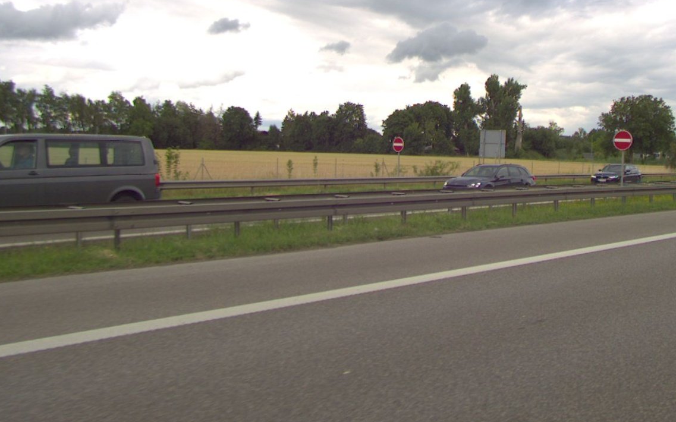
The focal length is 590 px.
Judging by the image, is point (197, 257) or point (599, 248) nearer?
point (197, 257)

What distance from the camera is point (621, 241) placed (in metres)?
10.8

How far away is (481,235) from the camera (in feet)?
37.9

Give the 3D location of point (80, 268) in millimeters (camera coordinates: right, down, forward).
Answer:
(-3307, 705, 7903)

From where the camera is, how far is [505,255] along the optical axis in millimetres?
9070

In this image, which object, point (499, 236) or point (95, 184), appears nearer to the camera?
point (499, 236)

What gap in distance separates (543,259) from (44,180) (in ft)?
31.5

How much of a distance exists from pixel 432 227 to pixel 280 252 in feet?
13.5

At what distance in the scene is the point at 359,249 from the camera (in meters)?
9.74

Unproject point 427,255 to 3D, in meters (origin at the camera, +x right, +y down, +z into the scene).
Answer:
(1.41, 0.66, 9.17)

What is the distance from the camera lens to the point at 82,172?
12.6 m

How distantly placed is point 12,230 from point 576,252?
8.19 meters

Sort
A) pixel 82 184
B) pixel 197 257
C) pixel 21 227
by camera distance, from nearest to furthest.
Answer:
pixel 21 227
pixel 197 257
pixel 82 184

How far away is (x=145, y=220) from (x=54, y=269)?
1461mm

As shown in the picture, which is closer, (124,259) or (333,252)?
(124,259)

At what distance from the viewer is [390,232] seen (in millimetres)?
11357

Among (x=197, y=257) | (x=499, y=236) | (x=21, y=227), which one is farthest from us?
(x=499, y=236)

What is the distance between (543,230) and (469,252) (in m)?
3.71

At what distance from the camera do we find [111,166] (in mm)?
12936

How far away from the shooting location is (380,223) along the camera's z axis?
1211cm

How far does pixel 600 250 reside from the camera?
9.70 metres

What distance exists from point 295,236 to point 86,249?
3.48m

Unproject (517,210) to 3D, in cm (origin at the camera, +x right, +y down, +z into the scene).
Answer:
(526, -1, 1699)
